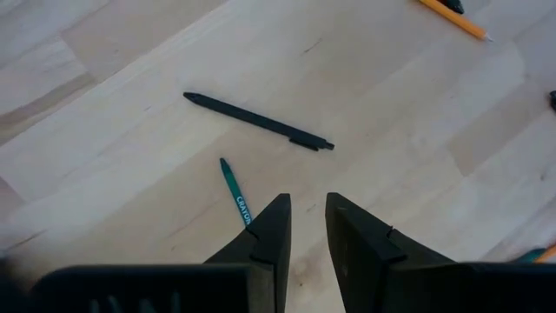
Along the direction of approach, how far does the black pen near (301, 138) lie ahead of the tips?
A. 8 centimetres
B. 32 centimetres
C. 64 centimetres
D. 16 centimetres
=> D.
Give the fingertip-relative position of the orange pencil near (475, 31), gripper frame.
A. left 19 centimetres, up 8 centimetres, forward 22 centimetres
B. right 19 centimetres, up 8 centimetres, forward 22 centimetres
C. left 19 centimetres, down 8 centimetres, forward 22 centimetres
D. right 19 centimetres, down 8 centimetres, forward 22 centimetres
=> B.
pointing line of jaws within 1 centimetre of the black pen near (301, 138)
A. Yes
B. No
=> B.
